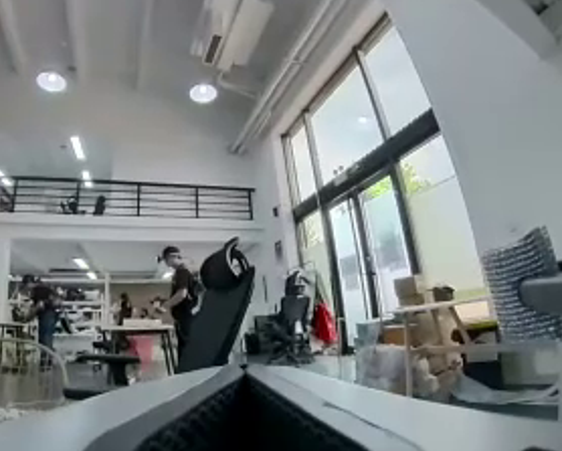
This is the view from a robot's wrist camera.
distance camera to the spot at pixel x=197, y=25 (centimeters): 382
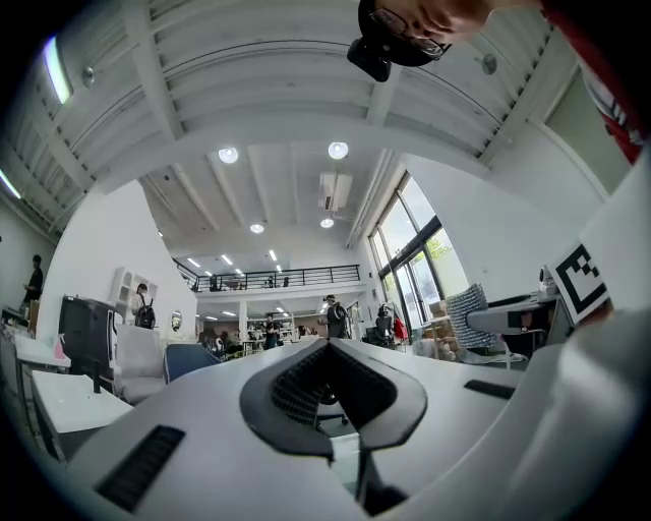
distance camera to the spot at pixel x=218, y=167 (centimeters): 319
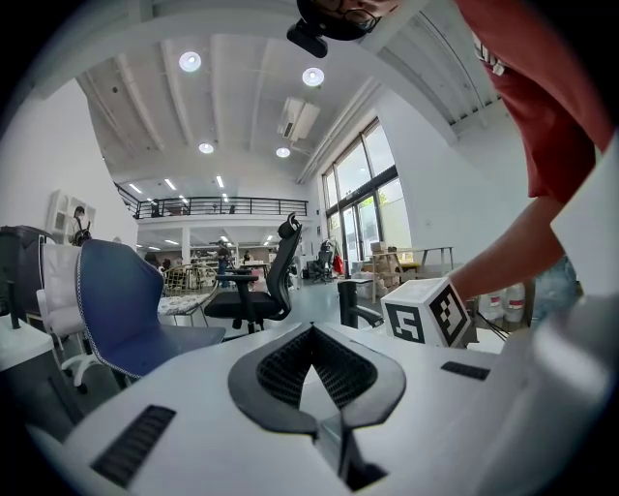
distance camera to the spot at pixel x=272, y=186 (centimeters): 524
